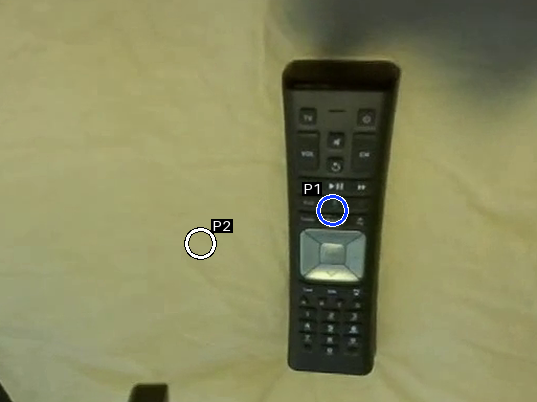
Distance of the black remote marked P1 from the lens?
Roughly 14.4 inches.
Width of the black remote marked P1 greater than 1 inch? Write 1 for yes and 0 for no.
1
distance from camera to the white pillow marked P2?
Roughly 16.4 inches.
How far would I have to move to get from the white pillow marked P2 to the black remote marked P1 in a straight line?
Roughly 3.3 inches.
